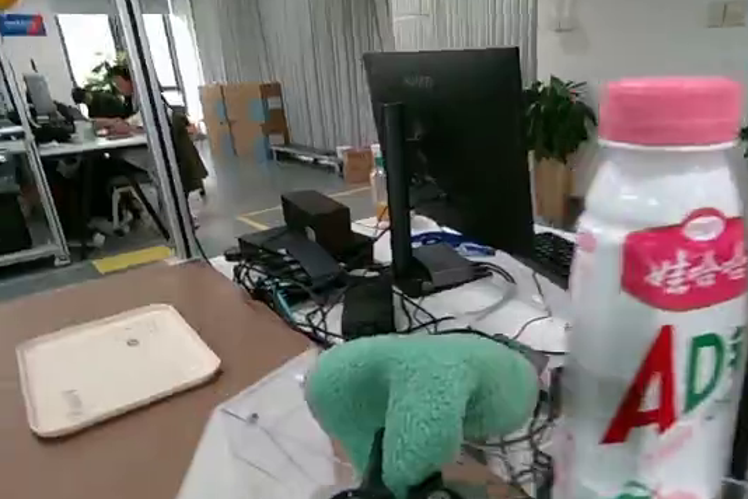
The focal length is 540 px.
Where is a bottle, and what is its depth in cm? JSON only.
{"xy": [657, 282], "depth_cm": 16.0}
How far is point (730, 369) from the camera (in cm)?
17.4
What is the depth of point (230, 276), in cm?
110.4
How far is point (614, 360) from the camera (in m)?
0.174
